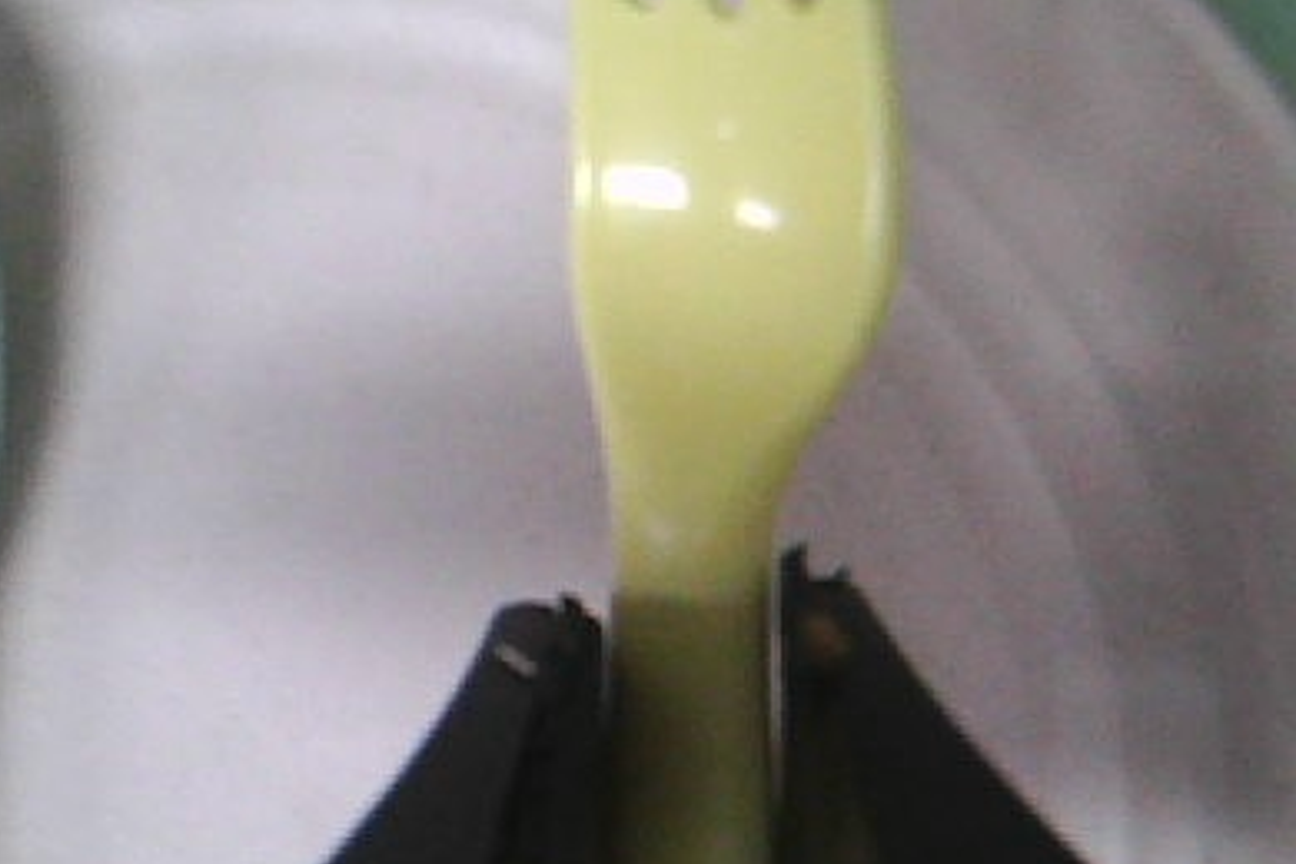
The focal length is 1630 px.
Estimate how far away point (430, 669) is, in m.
0.172
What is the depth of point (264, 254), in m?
0.170
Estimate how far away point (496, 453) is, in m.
0.170
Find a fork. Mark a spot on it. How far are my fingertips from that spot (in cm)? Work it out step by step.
Where the fingertips would meet: pixel (696, 726), depth ≈ 11.7 cm
Fork: pixel (736, 191), depth ≈ 11.4 cm
Ahead = object depth - fingertip depth = 11.4 - 11.7 = -0.3 cm
Right of the fingertips ≈ 0.3 cm
Down from the fingertips ≈ -3.8 cm
Distance = √(ahead² + right² + down²) = √((-0.3)² + 0.3² + (-3.8)²) = 3.8 cm
